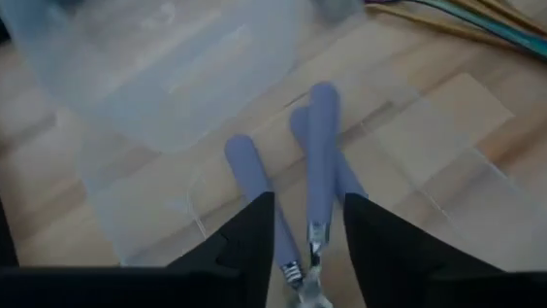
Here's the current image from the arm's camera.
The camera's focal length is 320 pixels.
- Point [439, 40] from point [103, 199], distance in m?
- Approx. 0.251 metres.
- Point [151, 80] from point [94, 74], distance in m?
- Approx. 0.048 metres.
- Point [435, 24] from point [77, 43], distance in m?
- Approx. 0.276 metres.
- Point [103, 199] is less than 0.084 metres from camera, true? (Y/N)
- N.
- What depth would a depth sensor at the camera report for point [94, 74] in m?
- Approx. 0.244 metres.
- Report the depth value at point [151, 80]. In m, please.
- Approx. 0.235 metres.
